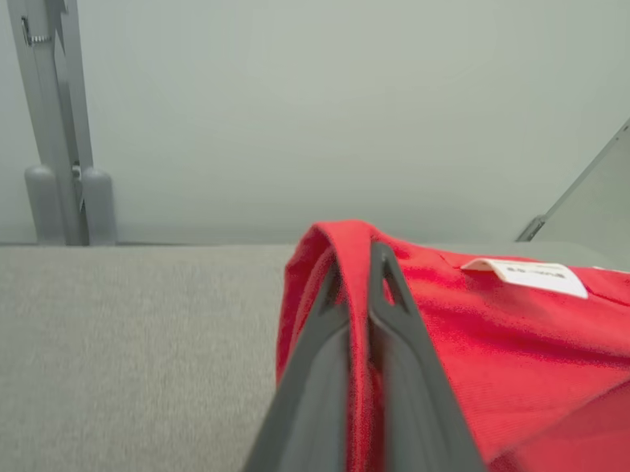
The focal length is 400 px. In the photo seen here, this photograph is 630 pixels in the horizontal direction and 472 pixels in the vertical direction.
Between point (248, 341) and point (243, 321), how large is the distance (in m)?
0.021

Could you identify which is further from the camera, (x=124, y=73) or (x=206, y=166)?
(x=206, y=166)

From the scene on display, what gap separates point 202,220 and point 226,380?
1.453 ft

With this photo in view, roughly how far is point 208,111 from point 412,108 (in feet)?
1.005

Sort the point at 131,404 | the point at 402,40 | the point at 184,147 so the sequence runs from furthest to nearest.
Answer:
the point at 184,147, the point at 402,40, the point at 131,404

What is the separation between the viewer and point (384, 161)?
672 millimetres

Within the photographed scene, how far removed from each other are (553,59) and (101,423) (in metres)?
0.721

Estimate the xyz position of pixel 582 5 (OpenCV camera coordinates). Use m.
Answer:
(0.385, -0.334, 0.518)

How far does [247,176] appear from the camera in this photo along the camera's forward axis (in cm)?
64.8

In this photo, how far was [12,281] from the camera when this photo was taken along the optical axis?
0.328m

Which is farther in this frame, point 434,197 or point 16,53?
point 434,197

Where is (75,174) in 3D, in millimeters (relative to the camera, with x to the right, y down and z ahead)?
(-344, -89, 588)

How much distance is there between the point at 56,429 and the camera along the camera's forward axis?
25.2cm

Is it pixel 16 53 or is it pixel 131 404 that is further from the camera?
pixel 16 53

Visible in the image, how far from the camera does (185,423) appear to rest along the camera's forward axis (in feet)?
0.889

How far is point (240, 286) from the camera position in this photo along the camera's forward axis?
0.371 metres

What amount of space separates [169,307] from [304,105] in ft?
1.180

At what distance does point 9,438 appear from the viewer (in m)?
0.244

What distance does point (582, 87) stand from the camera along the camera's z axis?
24.58 inches

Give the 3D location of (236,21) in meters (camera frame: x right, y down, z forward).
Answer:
(-0.094, -0.261, 0.479)

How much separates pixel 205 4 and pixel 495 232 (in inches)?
29.07

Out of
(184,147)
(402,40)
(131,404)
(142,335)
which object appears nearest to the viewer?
(131,404)

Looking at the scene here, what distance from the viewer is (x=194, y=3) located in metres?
0.457
